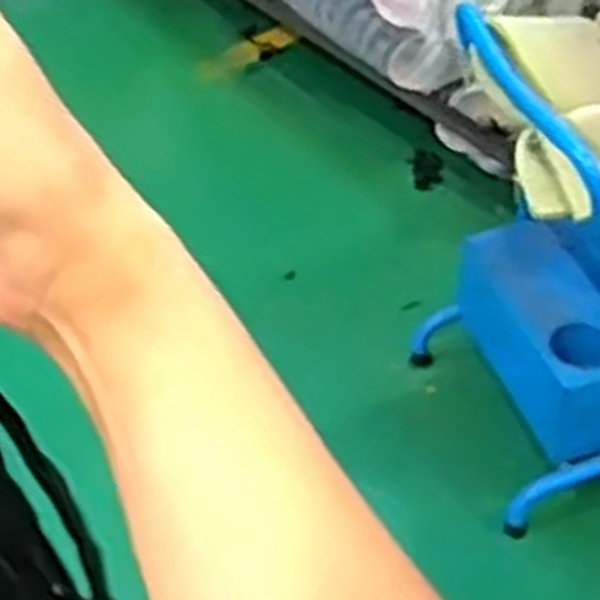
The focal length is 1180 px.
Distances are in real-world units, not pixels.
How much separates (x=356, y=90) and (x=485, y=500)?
1090 mm

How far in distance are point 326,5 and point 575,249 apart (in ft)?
3.384

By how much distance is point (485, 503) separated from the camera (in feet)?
5.605

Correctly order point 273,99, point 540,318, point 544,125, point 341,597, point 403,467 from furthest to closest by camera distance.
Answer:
point 273,99
point 403,467
point 540,318
point 544,125
point 341,597

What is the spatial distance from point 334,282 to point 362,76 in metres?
0.655

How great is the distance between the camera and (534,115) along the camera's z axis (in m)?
1.399

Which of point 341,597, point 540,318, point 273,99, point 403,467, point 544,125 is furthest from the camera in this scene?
point 273,99

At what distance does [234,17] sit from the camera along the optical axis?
2.671 meters

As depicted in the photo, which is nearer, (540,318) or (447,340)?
(540,318)

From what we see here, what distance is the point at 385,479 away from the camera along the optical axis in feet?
6.017

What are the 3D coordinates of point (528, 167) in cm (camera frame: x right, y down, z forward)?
(26.8, -15.6, 139.2)

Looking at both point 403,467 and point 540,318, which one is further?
point 403,467

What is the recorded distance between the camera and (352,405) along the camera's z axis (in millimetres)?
1912

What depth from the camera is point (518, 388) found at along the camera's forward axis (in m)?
1.633

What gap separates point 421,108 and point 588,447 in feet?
3.056

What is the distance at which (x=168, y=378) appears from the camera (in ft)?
0.936

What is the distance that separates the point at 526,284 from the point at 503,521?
34.0cm

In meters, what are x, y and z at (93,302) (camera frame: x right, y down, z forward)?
(-0.051, 0.001, 0.287)

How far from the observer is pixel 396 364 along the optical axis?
1902 millimetres

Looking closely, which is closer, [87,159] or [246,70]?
[87,159]

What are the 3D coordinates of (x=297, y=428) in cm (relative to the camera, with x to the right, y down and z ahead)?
(-0.1, 3.1, 28.3)

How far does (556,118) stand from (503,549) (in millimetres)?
636

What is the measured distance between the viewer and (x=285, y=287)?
2.060m
